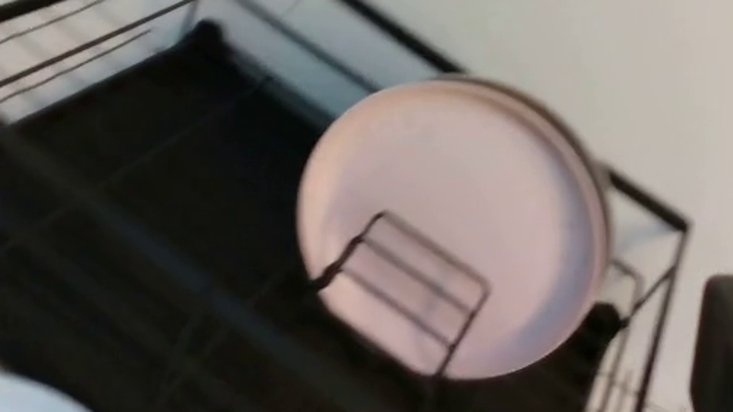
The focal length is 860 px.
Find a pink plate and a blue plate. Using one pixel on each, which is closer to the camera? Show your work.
Pink plate: at (449, 217), depth ≈ 50.5 cm
Blue plate: at (5, 406), depth ≈ 41.9 cm
Comparison: 41.9 < 50.5
Answer: blue plate
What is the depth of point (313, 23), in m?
0.702
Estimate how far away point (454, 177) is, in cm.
49.6
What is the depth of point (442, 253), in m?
0.506
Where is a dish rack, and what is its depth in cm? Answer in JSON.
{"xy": [106, 174], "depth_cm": 56.4}
